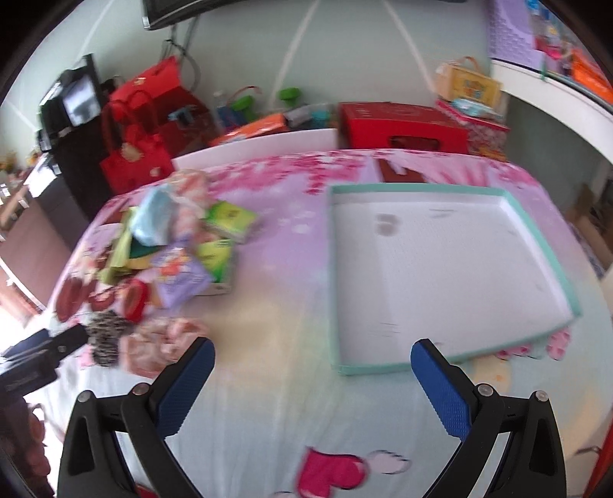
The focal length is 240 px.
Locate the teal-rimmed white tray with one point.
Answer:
(536, 226)

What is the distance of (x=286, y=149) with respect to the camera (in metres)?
0.47

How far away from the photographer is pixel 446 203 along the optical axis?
28.9cm

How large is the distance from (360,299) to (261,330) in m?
0.10

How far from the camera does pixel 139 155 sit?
45.6cm

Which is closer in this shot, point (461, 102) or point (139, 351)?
point (139, 351)

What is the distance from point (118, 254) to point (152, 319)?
0.12m

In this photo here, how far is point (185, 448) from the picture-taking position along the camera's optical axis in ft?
0.44

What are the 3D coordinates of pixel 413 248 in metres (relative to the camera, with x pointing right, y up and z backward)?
(0.113, 0.025, -0.244)

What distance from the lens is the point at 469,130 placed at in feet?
1.59

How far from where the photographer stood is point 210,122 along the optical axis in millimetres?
647

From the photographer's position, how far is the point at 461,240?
0.24 m

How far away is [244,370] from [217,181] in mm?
360

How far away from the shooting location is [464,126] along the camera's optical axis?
1.574ft

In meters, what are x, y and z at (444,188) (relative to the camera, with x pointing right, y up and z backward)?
(0.193, 0.119, -0.286)

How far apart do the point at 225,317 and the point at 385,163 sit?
1.201 ft

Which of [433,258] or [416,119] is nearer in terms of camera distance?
[433,258]

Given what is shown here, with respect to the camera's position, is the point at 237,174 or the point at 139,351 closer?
the point at 139,351
